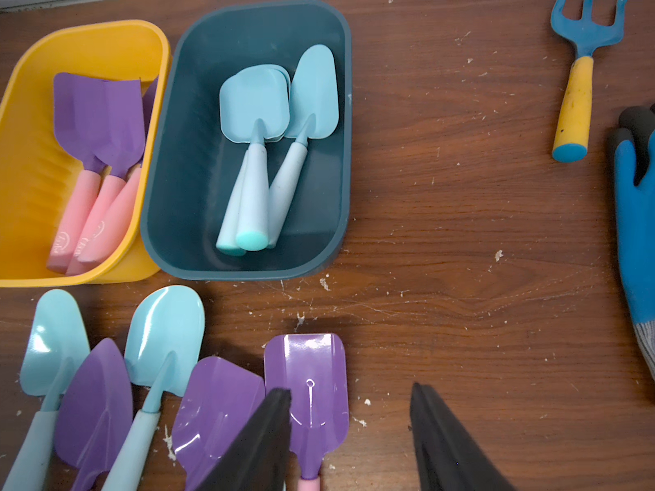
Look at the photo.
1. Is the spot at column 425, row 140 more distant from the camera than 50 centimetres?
Nope.
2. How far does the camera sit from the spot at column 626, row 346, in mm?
It's roughly 217 millimetres from the lens.
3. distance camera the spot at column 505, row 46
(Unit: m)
Around 0.307 metres.
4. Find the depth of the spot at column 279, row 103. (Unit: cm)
The spot at column 279, row 103 sits about 29.1 centimetres away.
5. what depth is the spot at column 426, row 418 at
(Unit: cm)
About 7.2 centimetres.
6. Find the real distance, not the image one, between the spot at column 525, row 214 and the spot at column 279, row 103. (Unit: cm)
Around 26.5 centimetres.
